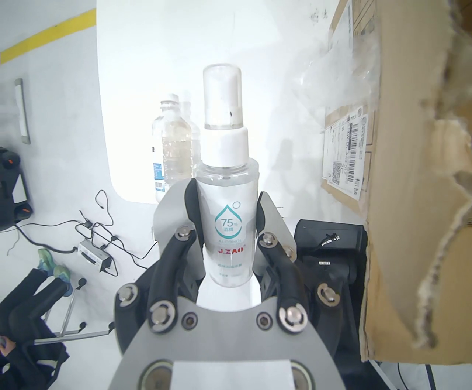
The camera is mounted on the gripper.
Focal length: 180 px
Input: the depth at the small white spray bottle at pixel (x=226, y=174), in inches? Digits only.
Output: 3.9
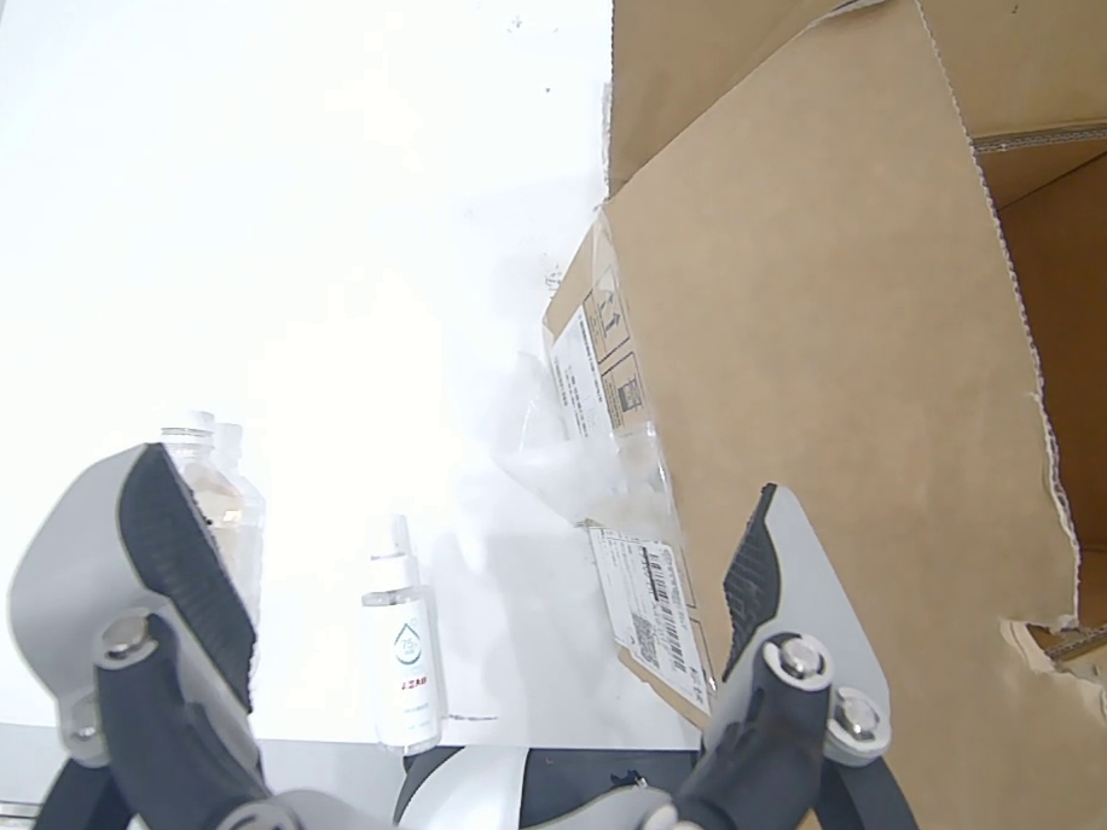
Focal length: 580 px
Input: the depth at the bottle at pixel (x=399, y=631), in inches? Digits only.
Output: 13.3
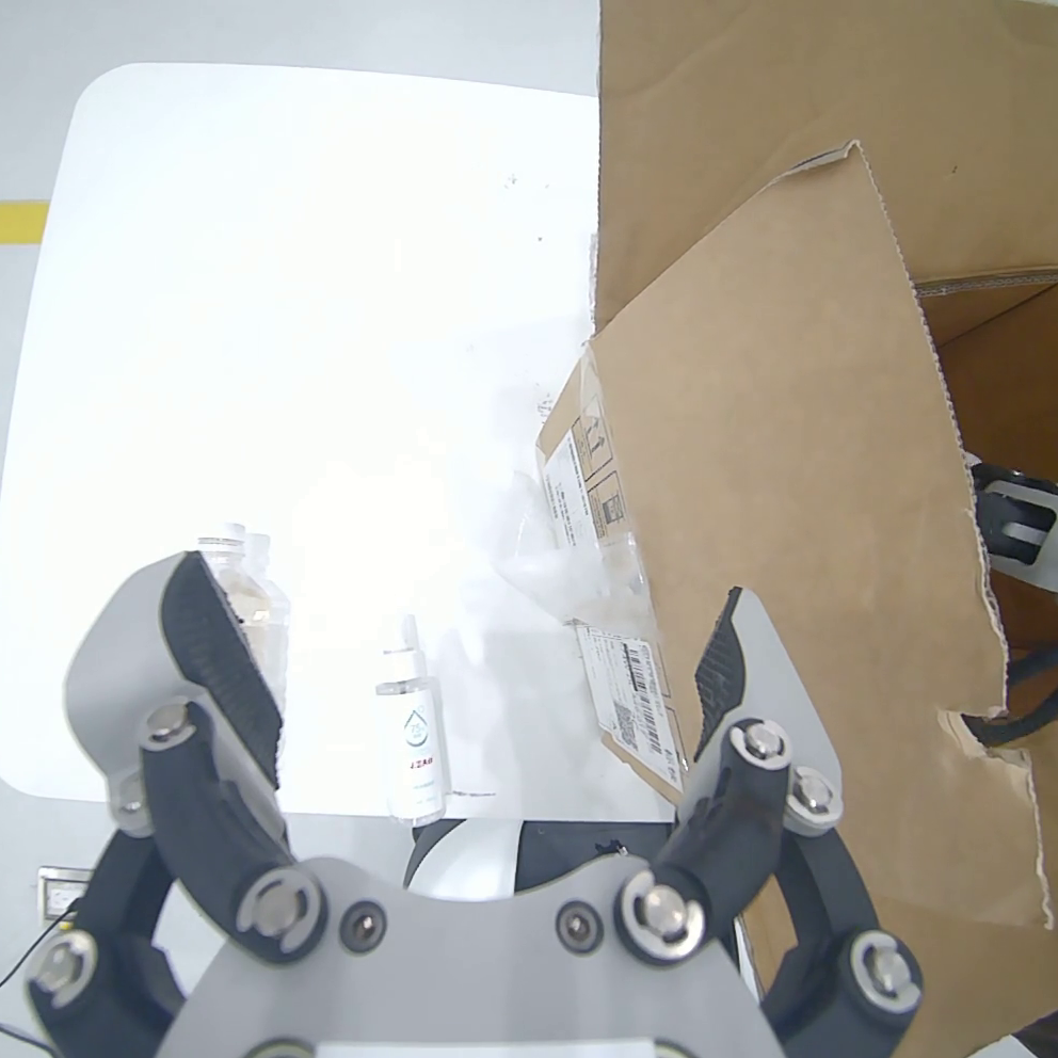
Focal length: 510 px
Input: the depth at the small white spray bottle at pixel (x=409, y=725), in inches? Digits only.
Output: 13.2
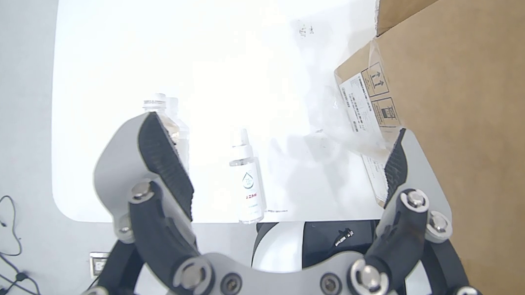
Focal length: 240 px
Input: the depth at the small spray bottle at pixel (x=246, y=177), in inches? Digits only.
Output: 13.2
